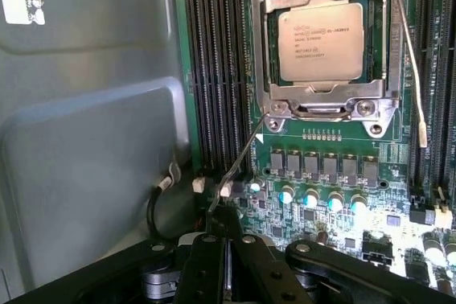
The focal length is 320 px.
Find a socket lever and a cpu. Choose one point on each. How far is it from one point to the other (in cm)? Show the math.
Socket lever: at (242, 155), depth ≈ 20.4 cm
Cpu: at (320, 42), depth ≈ 16.7 cm
Gap across the image ≈ 7.4 cm
Depth gap = 20.4 − 16.7 = 3.7 cm
Straight-line distance = √(gap across the image² + depth gap²) = √(7.4² + 3.7²) = 8.3 cm
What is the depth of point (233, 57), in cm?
19.9
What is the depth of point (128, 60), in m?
0.179
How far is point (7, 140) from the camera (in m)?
0.121
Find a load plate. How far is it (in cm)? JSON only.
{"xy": [323, 94], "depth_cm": 17.4}
